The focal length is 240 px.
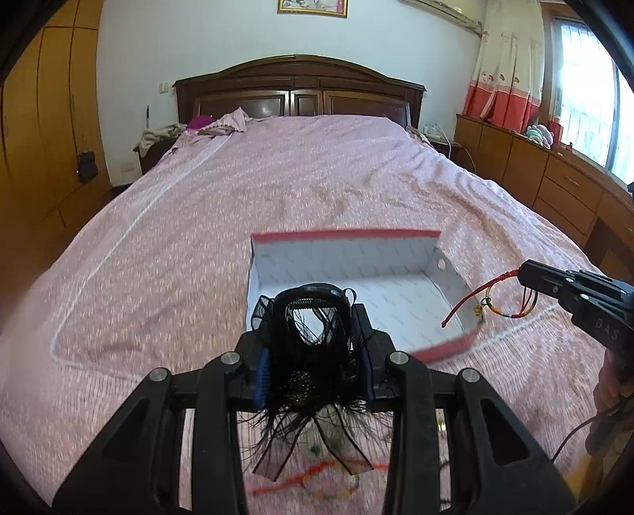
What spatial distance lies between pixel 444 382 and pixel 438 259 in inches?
12.67

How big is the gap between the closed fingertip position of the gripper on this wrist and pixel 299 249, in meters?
0.203

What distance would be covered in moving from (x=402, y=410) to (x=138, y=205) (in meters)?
0.753

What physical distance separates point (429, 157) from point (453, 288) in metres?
0.990

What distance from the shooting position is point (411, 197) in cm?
63.8

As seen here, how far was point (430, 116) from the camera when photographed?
6.129 ft

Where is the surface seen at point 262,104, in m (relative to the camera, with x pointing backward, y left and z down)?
(-1.555, 0.385, -1.116)

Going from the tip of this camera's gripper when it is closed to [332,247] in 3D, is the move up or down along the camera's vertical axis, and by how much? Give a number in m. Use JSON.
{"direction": "up", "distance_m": 0.043}

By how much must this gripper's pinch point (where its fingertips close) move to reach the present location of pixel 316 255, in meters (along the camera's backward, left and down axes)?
(-0.207, -0.003, -0.032)

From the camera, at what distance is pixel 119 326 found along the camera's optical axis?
253mm

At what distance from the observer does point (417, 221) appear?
526 mm

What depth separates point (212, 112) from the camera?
59.24 inches

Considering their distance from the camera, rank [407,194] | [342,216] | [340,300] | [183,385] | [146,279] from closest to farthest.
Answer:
[183,385] < [340,300] < [146,279] < [342,216] < [407,194]

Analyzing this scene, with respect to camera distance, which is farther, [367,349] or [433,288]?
[433,288]

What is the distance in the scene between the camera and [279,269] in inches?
13.55

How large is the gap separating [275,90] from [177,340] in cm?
189.0

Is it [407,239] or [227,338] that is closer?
[227,338]

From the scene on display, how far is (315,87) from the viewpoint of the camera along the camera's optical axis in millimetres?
1598

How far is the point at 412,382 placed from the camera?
6.1 cm

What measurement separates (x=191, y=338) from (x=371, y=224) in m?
0.398

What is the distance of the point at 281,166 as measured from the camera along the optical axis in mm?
803

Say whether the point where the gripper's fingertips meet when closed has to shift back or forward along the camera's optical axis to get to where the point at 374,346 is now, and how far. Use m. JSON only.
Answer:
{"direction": "back", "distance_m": 0.049}

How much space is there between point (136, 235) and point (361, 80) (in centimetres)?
195.3

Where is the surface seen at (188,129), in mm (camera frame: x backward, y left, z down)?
(-1272, 810, -796)

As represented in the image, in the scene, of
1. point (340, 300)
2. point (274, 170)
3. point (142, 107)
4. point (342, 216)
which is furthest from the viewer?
point (142, 107)

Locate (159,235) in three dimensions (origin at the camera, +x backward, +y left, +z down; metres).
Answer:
(-0.442, 0.328, -0.039)

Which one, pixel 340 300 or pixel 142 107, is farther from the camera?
pixel 142 107
